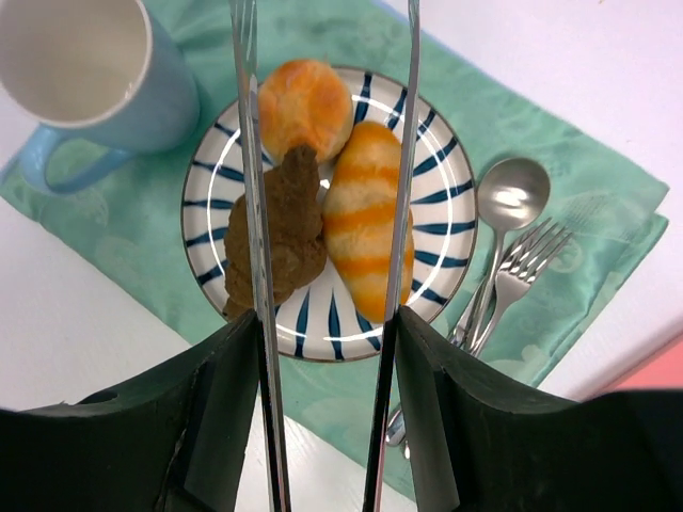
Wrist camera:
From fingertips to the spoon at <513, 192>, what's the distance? approx. 19.0 cm
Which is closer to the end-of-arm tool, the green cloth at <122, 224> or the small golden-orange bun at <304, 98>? the small golden-orange bun
